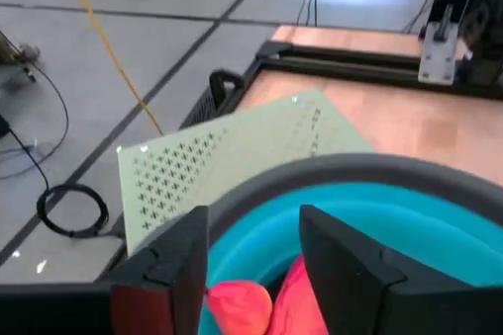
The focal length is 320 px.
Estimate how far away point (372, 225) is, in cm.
19.2
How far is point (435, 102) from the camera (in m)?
0.521
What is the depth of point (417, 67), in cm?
56.6
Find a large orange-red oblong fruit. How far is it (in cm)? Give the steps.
Position in the image: (238, 298)
Edges: (209, 307), (271, 307)
Size in the image = 271 - 209 = 62 px
Actual size ≈ 3.1 cm
Distance = focal length × actual size / size in the image = 320 × 3.1 / 62 = 16.0 cm
